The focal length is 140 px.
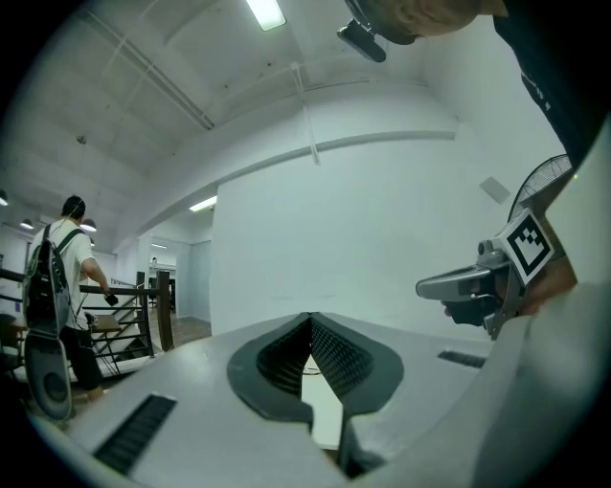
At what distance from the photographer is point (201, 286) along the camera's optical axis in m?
3.664

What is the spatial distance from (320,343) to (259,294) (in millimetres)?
951

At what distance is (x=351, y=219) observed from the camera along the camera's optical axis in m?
0.860

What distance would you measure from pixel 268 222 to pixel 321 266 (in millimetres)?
497

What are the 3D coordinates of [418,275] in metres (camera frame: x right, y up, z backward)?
(0.633, -0.178, -0.684)

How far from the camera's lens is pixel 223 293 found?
3.373 ft

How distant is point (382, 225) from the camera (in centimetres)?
79.9

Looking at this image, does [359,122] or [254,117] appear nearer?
[359,122]

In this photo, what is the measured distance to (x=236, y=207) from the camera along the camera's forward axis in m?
1.162

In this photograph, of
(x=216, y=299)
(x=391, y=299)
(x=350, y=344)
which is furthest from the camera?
(x=216, y=299)

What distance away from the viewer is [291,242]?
3.098ft

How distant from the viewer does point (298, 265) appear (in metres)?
0.900

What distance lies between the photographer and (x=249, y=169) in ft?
3.878

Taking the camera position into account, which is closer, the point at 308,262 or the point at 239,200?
the point at 308,262

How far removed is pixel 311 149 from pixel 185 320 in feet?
17.496

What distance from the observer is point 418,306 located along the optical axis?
64.9 centimetres

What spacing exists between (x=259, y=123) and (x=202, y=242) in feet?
13.132

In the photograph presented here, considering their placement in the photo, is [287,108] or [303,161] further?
[287,108]

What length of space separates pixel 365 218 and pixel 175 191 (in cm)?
238.3

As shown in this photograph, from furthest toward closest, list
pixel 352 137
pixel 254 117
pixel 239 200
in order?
pixel 254 117 → pixel 239 200 → pixel 352 137

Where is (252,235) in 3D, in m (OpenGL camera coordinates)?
(-0.400, 0.061, -1.048)

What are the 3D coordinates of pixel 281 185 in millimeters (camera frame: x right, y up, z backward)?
(-191, 459, -1067)

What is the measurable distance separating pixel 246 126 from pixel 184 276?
15.218ft
